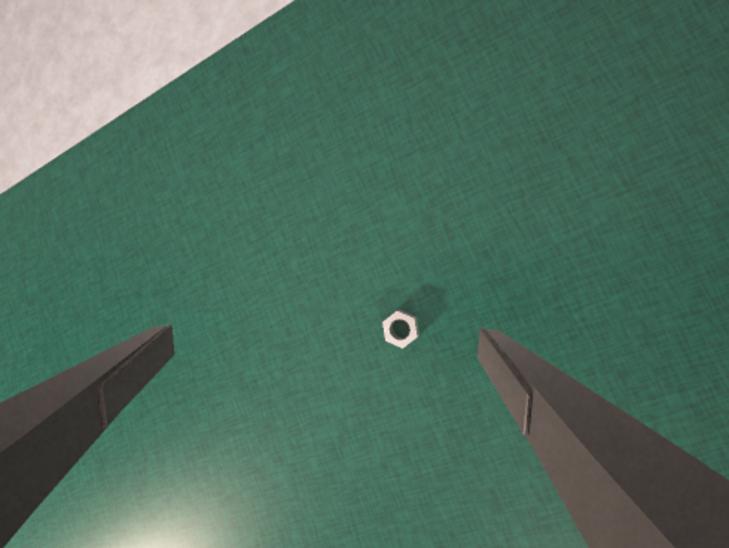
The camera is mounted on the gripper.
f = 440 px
The lateral shift required before the jaws line up with the nut is 3.2 cm to the right.
The fingertips would draw even with pixel (673, 109) after a forward move of 12.8 cm.
To center pixel (673, 109) on the tool axis, the gripper moves 17.4 cm to the right and 7.8 cm up.
Pixel (24, 274) sits 35.9 cm from the gripper's fingertips.
I need to move sideways to line up with pixel (92, 325), and the move is 19.9 cm to the left.
Relative to the camera, the nut sits at a depth of 26.8 cm.
